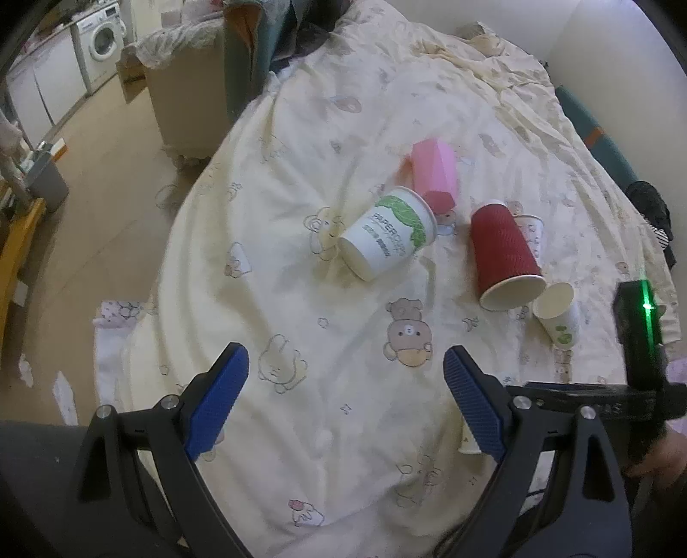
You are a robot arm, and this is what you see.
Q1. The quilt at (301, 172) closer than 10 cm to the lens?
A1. no

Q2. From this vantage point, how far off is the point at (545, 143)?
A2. About 57.8 cm.

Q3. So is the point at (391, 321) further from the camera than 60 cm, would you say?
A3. no

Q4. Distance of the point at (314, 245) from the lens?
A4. Estimated at 25.8 cm.

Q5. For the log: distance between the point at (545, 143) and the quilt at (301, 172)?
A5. About 81.3 cm, straight-line.

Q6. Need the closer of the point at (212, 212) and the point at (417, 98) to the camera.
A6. The point at (212, 212), it seems.

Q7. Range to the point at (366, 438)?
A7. Approximately 18.7 cm.

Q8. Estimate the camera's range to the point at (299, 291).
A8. Somewhere near 23.9 cm.

